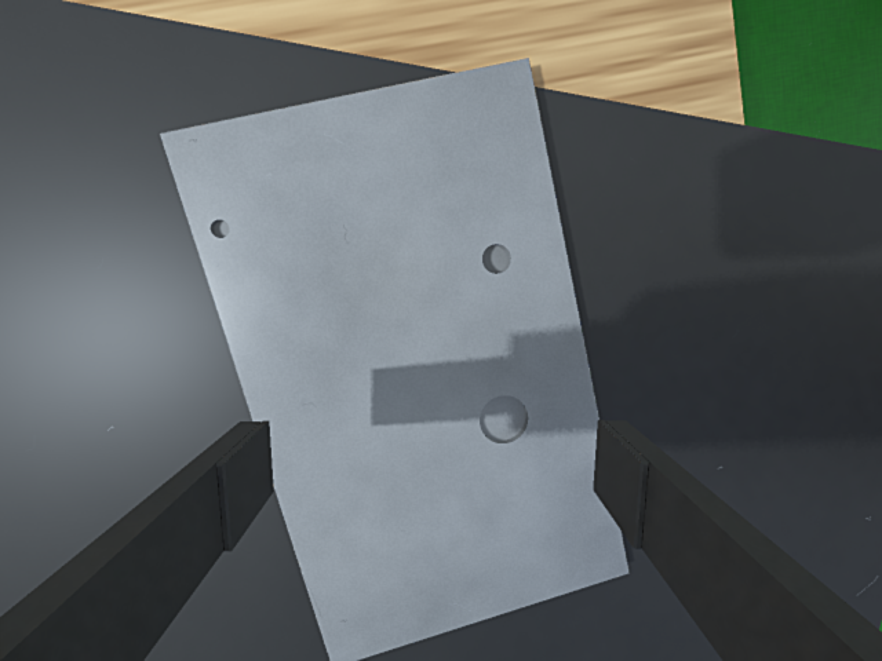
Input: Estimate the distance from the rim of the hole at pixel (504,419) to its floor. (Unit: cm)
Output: 0.3 centimetres
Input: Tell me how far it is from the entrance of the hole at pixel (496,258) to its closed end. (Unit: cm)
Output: 0.6 centimetres
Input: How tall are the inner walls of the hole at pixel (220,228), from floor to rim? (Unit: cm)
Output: 0.3 centimetres
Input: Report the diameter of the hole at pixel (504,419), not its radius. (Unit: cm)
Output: 1.9 centimetres
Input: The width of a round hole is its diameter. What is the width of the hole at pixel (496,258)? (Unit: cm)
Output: 1.1 centimetres
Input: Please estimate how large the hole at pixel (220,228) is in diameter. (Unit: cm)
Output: 0.6 centimetres
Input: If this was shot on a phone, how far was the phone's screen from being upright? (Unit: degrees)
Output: 80 deg
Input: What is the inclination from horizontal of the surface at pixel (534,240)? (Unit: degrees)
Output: 0 deg
